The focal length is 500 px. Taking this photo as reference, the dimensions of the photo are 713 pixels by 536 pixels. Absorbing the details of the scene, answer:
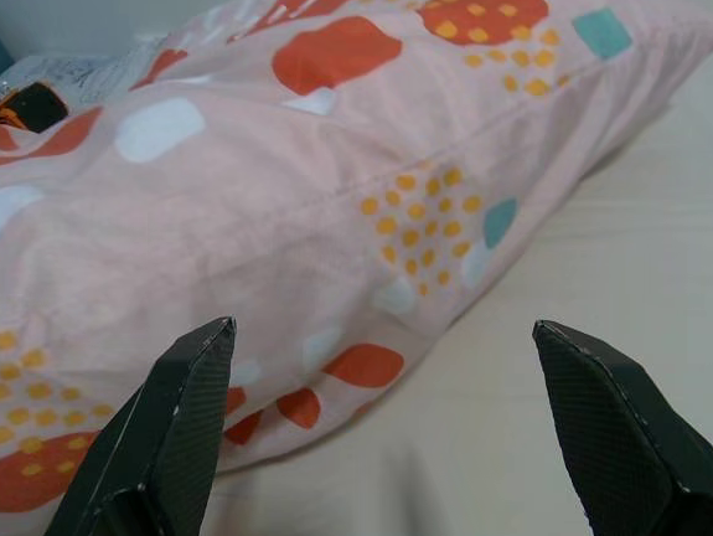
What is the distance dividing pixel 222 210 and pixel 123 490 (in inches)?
4.16

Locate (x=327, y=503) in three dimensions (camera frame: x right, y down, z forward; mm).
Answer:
(-12, 99, 209)

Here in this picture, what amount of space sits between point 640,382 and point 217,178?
0.130 metres

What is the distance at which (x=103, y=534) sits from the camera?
0.062 m

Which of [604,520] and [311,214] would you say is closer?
[604,520]

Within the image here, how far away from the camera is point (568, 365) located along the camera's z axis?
0.097 metres

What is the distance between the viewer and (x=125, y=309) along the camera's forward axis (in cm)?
14.2

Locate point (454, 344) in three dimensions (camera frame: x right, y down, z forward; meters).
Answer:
(0.050, 0.039, 0.256)

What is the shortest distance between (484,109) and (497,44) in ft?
0.123

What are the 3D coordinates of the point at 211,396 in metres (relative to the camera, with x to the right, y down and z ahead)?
(-0.026, 0.023, 0.090)

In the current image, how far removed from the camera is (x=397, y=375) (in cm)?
23.4

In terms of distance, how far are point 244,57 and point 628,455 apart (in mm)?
204

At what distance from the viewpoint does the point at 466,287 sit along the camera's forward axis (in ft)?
0.795

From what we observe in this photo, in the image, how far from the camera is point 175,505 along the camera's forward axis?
2.85 inches

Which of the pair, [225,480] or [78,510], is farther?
[225,480]

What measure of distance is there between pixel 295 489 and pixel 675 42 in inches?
12.19

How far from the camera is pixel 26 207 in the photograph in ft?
0.490

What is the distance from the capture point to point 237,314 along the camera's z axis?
159 millimetres

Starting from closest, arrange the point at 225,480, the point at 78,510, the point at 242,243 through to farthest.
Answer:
the point at 78,510
the point at 242,243
the point at 225,480

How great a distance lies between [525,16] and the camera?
23.4 cm

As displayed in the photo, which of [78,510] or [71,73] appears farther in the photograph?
[71,73]

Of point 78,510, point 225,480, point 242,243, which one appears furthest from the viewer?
point 225,480

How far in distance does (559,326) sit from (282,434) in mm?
149
